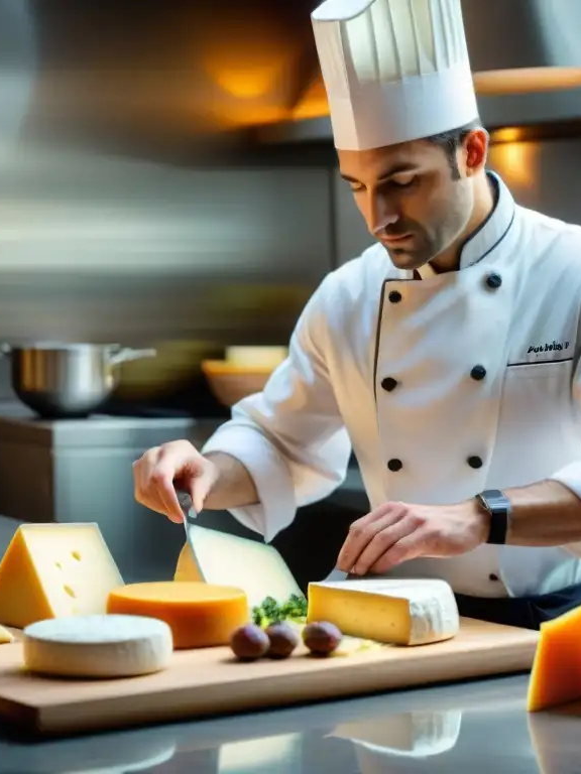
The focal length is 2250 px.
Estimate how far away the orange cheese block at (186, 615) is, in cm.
184.0
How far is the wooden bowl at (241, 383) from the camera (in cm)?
364.1
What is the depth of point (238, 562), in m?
2.02
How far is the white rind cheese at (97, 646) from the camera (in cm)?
171.7
